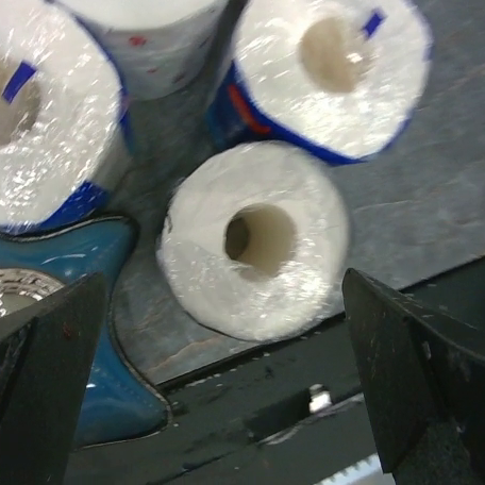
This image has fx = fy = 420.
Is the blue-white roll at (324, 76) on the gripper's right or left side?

Right.

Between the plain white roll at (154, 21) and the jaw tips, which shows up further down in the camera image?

The jaw tips.

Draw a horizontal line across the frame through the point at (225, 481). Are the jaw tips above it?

Yes.

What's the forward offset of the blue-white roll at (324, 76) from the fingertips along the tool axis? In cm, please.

11.3cm.

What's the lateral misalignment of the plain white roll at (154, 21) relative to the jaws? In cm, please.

3.1cm to the left.

